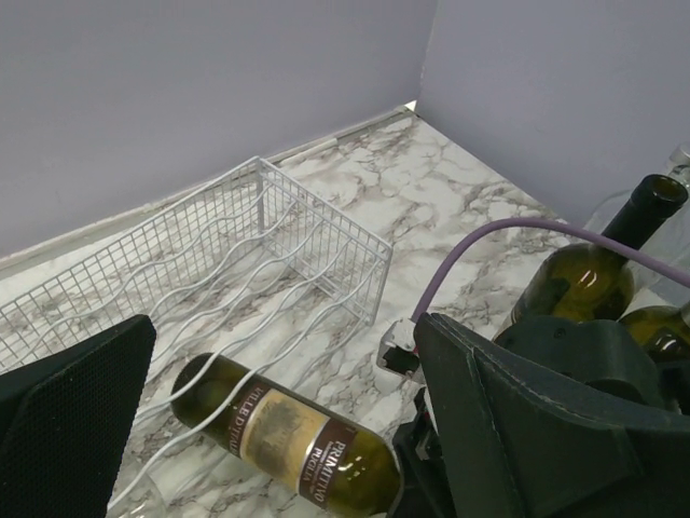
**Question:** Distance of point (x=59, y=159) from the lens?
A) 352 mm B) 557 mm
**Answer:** B

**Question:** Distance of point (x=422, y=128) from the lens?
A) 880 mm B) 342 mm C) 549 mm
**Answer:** A

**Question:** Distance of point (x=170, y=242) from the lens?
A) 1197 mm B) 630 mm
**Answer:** B

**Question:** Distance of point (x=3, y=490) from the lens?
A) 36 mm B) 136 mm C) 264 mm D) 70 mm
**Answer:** D

